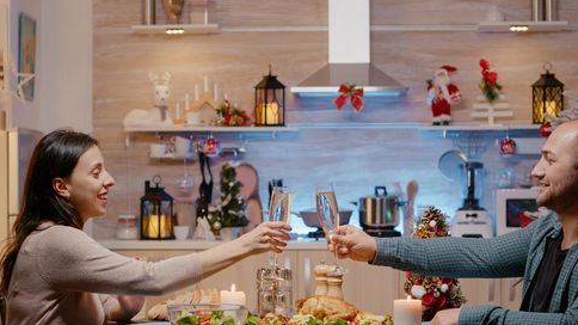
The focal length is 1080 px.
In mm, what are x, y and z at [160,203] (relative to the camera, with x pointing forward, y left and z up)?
(6686, 794, -255)

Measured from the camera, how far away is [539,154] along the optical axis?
22.3 ft

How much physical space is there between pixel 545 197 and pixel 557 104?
4140 mm

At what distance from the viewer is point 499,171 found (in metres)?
6.84

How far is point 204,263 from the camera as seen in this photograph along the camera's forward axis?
2.65 metres

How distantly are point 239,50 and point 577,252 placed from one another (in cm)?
451

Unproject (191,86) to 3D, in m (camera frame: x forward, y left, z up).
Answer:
(6.95, 0.62, 0.49)

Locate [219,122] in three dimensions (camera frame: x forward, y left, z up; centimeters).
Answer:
(676, 44, 25)

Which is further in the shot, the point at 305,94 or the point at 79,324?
the point at 305,94

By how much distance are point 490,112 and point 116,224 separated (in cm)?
249

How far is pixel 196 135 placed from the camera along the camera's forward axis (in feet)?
22.8

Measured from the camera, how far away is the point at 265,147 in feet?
22.8

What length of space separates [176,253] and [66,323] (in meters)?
3.70

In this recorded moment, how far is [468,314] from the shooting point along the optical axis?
2527mm

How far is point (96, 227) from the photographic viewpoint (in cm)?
698

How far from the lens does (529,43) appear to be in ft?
22.4

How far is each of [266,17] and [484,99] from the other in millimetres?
1475

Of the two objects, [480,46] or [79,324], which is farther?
[480,46]

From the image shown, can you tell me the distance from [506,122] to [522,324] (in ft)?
14.7

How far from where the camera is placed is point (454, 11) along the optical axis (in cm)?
687

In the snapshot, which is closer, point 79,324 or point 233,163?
point 79,324
